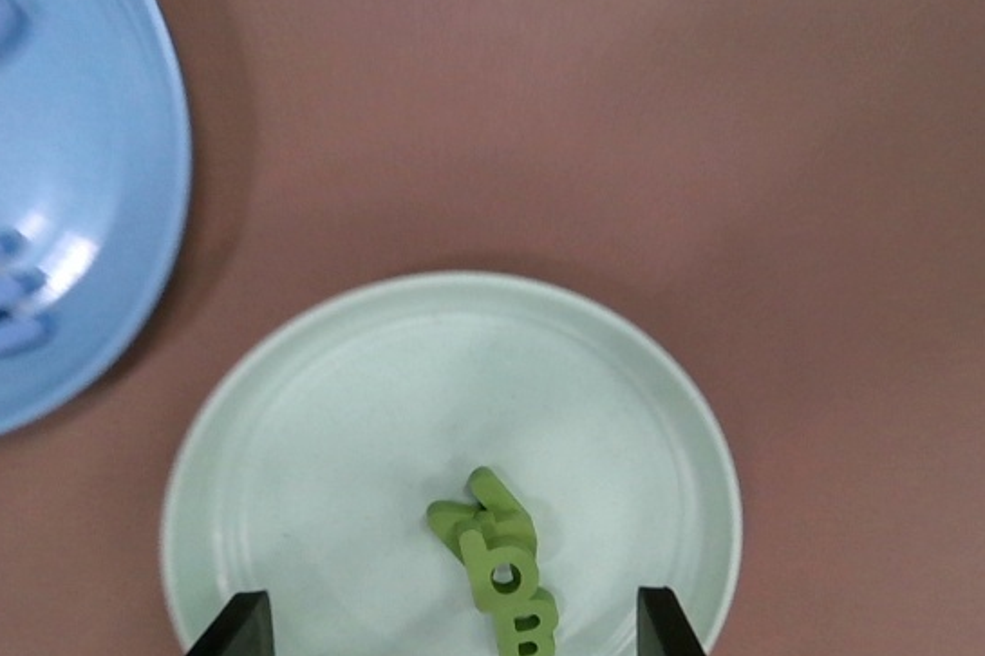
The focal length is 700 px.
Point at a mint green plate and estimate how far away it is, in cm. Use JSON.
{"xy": [318, 438], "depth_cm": 24.7}
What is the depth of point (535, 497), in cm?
26.0
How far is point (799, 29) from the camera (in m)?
0.238
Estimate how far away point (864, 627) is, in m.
0.289
